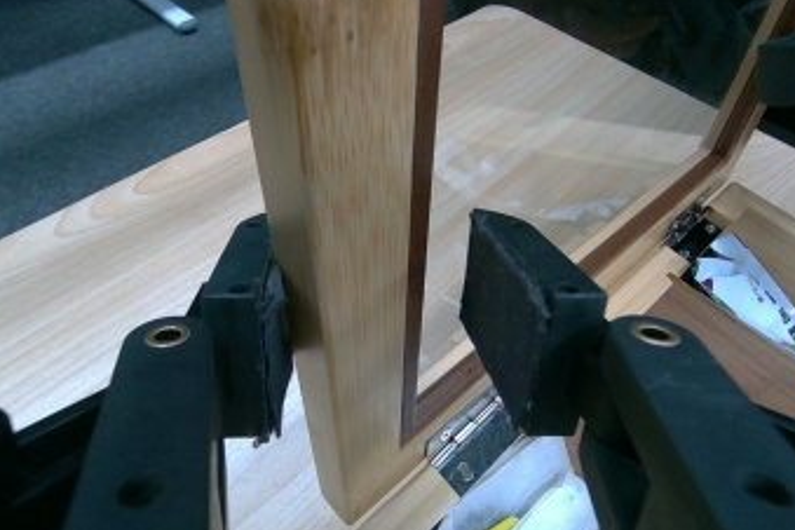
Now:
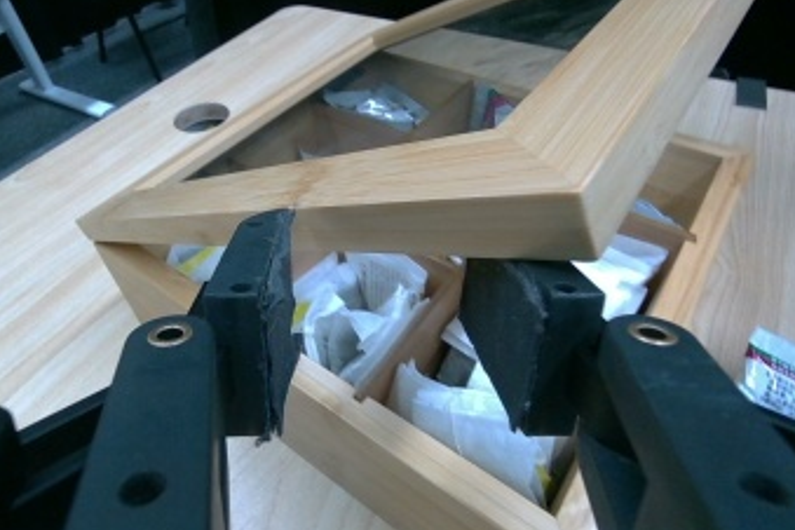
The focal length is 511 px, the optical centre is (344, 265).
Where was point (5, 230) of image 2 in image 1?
[118, 281]
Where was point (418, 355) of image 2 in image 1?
out of view
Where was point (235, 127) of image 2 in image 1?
hidden
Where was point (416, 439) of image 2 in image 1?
out of view
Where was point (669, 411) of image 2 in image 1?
on the gripper
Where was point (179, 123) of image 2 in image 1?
hidden
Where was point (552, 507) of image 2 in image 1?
out of view
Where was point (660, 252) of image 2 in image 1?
out of view
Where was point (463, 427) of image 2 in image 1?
out of view
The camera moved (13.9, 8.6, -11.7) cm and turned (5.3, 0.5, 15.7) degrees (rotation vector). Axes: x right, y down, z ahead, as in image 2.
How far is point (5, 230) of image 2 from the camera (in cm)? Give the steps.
In image 1: (118, 281)
Lens distortion: small
Without the rotation = (118, 281) rotated by (-5.3, -0.5, -15.7) degrees = (129, 391)
Parallax in y = 391 − 230 = 161 px
Pixels from centre = 391 − 265 = 126 px
Depth = (focal length × move down − pixels from centre × move ahead) / parallax = (511 × 8.6 − 126 × (-11.7)) / 161 = (4394.6 − (-1474.2)) / 161 = 5868.8 / 161 = 36.5 cm
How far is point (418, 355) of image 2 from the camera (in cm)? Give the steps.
In image 1: out of view, so can't triangulate
Estimated depth ≈ 19.9 cm
